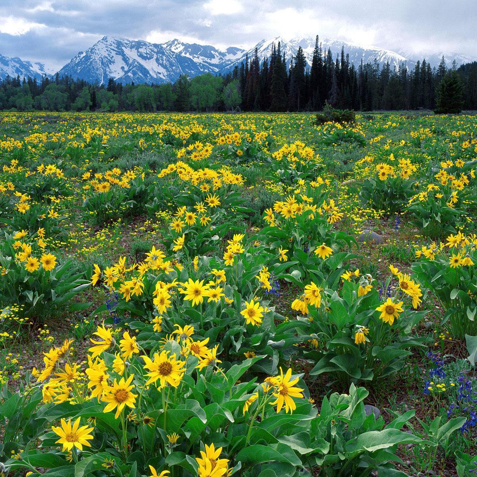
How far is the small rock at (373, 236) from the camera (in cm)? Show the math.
Endpoints: (359, 234), (384, 239)
Actual size ≈ 37.0 cm
Size in the image = √((384 - 359)² + (239 - 234)²) = 25 px
Focal length ≈ 390 px
Distance from the camera = focal length · actual size / size in the image = 390 · 37.0 / 25 = 577.2 cm
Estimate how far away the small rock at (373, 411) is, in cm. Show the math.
Endpoints: (364, 407), (380, 414)
Actual size ≈ 12.3 cm
Size in the image = √((380 - 364)² + (414 - 407)²) = 17 px
Distance from the camera = focal length · actual size / size in the image = 390 · 12.3 / 17 = 282.2 cm
